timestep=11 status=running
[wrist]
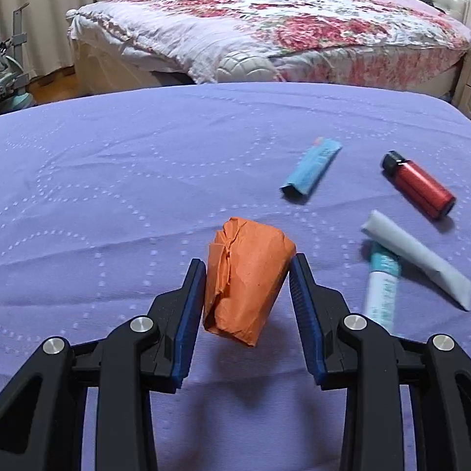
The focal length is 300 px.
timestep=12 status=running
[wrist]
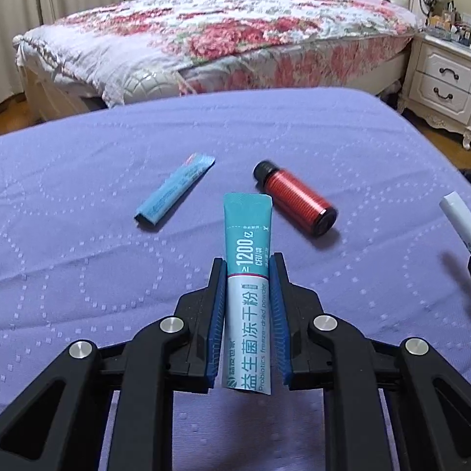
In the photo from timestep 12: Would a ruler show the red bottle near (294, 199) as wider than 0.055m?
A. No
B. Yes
A

